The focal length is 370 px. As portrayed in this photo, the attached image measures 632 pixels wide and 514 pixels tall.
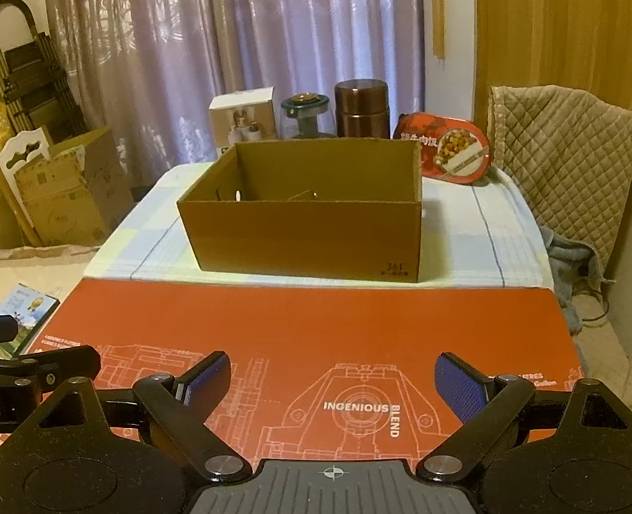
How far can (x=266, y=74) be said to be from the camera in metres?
1.503

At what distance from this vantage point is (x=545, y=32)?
1.916 ft

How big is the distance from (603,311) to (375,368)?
777mm

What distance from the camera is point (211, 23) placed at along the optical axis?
135.4 cm

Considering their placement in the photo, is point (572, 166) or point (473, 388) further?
point (572, 166)

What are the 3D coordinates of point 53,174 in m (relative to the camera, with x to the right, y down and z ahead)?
(-0.977, -0.310, 1.112)

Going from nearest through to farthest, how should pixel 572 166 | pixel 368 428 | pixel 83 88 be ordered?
pixel 368 428
pixel 572 166
pixel 83 88

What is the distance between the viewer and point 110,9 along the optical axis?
1311 millimetres

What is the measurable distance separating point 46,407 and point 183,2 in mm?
1797

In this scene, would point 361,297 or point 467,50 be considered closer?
point 361,297

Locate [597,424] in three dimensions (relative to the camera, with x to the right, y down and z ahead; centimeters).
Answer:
(6.6, 3.9, 6.3)

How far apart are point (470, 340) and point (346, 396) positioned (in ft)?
0.534

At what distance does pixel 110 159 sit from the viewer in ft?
4.165

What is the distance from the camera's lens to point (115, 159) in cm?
129.9

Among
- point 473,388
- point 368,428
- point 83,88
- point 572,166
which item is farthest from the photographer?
point 83,88

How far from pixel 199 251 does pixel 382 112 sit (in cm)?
43.6

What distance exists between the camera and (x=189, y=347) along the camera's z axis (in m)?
0.454

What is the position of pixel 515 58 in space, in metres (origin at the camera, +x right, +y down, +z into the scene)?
(0.423, -0.434, 0.639)

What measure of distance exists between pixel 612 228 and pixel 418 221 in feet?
2.323

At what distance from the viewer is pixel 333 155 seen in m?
0.625

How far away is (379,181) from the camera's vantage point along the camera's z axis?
0.636 meters

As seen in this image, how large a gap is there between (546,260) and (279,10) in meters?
1.446

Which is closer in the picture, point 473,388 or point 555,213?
point 473,388
